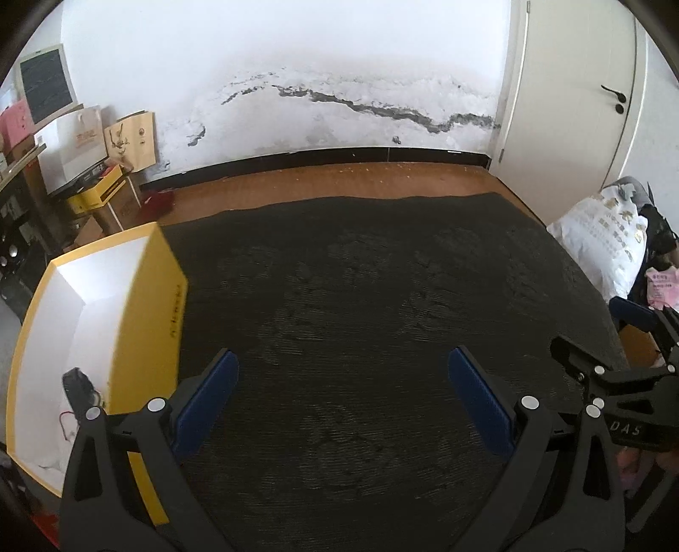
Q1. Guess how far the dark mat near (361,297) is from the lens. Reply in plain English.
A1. The dark mat near (361,297) sits 310 mm from the camera.

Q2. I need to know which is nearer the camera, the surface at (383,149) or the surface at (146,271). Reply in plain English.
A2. For the surface at (383,149) versus the surface at (146,271), closer to the camera is the surface at (146,271).

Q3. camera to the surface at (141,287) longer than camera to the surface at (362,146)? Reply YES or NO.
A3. NO.

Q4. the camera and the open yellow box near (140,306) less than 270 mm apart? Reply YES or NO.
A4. YES.

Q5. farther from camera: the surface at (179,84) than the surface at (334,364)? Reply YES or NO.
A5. YES.

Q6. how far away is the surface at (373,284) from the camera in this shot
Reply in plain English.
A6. The surface at (373,284) has a depth from the camera of 324 mm.

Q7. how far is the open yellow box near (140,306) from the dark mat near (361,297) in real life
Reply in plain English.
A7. From the dark mat near (361,297) to the open yellow box near (140,306) it is 243 mm.

